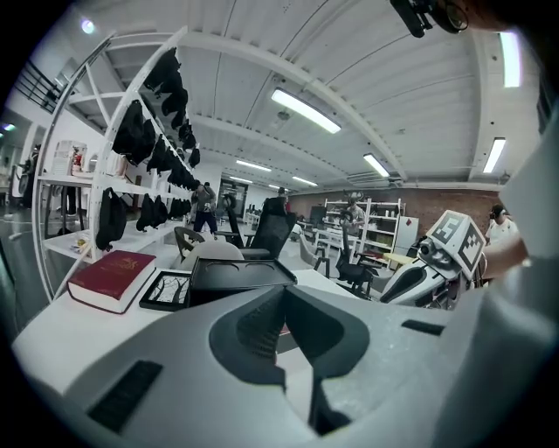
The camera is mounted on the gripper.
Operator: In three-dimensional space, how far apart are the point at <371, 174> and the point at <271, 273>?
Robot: 4.61 meters
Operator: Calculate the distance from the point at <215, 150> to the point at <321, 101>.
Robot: About 3.67 meters, straight-line.
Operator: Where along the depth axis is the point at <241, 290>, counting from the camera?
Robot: 0.25 meters or so.
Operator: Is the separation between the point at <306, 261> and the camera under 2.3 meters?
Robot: yes
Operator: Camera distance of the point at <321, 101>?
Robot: About 1.61 meters from the camera.
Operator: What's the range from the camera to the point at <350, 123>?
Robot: It's about 1.95 meters away.
